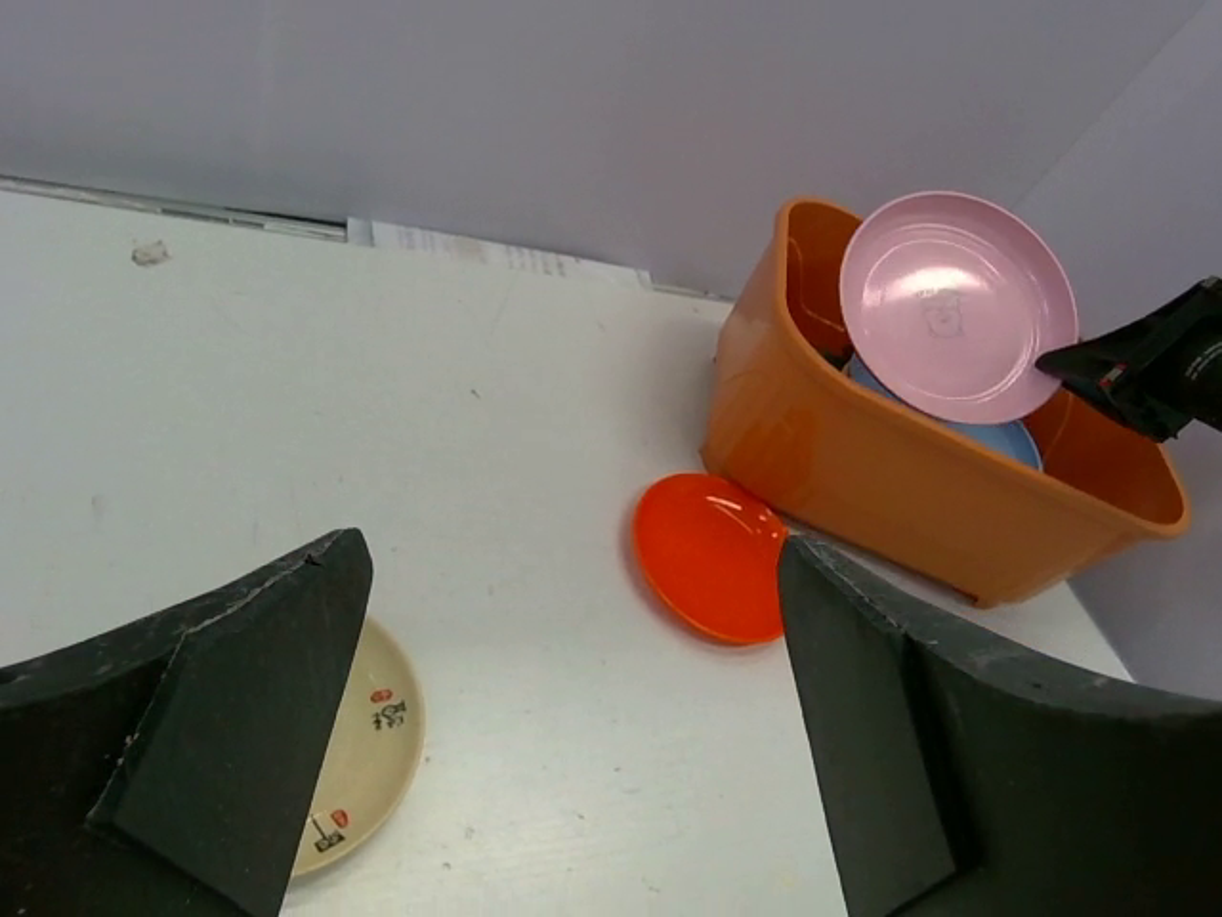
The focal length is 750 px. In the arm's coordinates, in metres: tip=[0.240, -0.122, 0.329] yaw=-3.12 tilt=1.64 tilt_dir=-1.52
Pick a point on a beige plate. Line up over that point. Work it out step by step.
Beige plate: pixel (375, 746)
Where the gripper would land: (330, 911)
Gap right in the picture ≈ 0.004 m
Gap up in the picture ≈ 0.080 m
Picture right, in the arm's axes = (cos(yaw), sin(yaw)) = (cos(-3.12), sin(-3.12)) = (-1.000, -0.022)
Picture up, in the arm's axes = (-sin(yaw), cos(yaw)) = (0.022, -1.000)
Move = gap right · picture right + gap up · picture up = 0.004 · (-1.000, -0.022) + 0.080 · (0.022, -1.000) = (-0.002, -0.080) m
Target = tip + move = (0.240, -0.122) + (-0.002, -0.080) = (0.238, -0.202) m
Length of the move = √((-0.002)² + (-0.080)²) = 0.080 m
Already lined up (within 0.02 m)? 0.080 ≥ 0.02, so no
